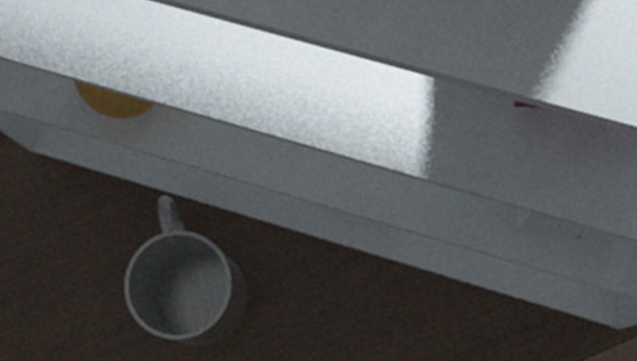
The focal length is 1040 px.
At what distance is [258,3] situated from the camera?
1.165 feet

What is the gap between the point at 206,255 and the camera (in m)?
0.857

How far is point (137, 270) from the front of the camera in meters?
0.782

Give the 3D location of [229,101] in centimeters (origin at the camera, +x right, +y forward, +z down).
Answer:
(-4.5, 52.5, -4.0)

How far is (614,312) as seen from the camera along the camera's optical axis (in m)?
0.827

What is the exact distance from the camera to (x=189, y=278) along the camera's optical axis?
33.62 inches

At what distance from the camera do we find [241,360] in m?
0.842

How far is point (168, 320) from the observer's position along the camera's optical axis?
33.39 inches

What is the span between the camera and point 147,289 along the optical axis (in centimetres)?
82.4

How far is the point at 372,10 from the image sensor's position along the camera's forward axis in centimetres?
35.2
